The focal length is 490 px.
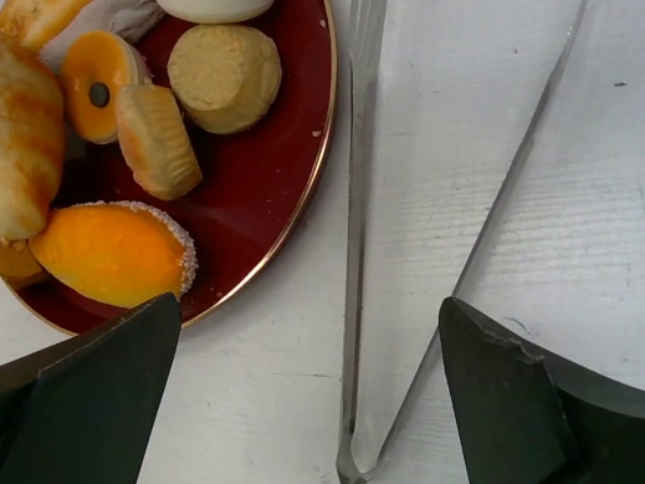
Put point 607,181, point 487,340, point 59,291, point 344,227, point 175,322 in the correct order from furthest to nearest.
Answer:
point 59,291
point 344,227
point 607,181
point 175,322
point 487,340

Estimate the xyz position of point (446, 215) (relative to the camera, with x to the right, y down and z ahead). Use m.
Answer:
(0.065, -0.013, 0.253)

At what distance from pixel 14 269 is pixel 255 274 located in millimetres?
167

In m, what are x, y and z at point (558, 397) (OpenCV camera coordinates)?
(0.037, 0.025, 0.075)

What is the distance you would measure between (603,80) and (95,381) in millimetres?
247

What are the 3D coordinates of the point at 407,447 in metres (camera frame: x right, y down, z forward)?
(0.044, 0.107, 0.251)

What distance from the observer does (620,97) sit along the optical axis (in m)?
0.226

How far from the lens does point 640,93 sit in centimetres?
22.3

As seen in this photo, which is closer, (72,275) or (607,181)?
(607,181)

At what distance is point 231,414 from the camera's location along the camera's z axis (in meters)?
0.293

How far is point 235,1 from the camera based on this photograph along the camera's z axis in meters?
0.260

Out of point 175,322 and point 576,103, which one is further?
point 576,103

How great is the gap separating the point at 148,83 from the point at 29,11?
106 millimetres

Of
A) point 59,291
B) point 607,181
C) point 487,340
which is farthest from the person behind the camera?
point 59,291

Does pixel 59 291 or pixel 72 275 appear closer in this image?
pixel 72 275

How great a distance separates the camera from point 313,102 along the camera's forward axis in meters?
0.286

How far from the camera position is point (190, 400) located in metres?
0.306

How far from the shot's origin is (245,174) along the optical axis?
300 millimetres

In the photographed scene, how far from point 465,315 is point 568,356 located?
132 millimetres

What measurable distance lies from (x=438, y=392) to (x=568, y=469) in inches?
7.24

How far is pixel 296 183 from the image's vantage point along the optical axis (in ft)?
0.937

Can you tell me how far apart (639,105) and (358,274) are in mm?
158

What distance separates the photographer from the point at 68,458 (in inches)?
3.49
